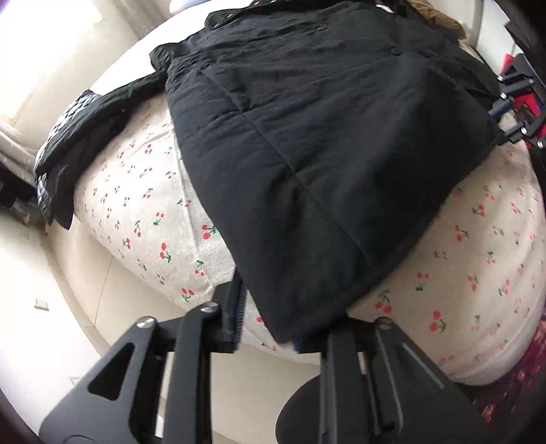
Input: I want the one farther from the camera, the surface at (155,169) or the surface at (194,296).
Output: The surface at (155,169)
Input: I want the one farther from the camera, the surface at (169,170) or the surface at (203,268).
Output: The surface at (169,170)
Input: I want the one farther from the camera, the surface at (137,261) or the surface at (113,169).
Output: The surface at (113,169)
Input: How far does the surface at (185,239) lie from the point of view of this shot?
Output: 8.0 inches
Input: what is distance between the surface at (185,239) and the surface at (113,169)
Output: 8.6 inches
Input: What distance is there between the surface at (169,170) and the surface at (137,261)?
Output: 4.8 inches
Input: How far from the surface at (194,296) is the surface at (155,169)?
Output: 6.9 inches
